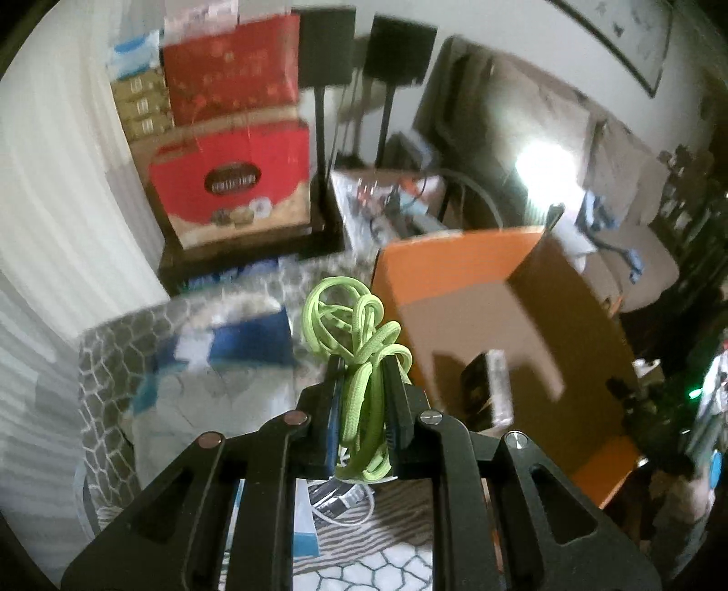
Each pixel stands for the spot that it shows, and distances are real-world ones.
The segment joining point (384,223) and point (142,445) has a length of 61.3 cm.
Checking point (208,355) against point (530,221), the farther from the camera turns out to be point (530,221).
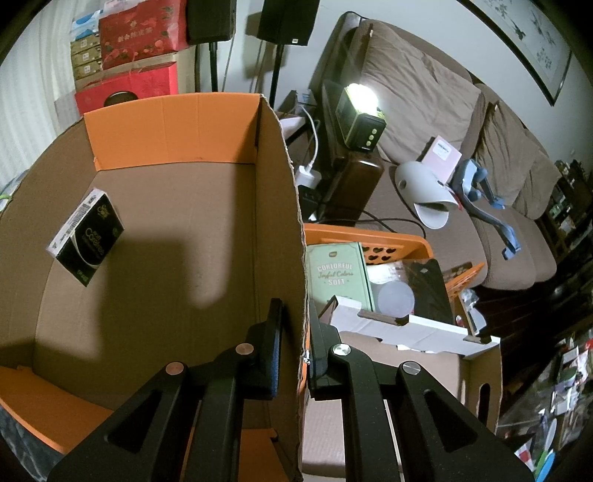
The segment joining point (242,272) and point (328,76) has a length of 94.9 cm.
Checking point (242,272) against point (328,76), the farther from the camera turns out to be point (328,76).
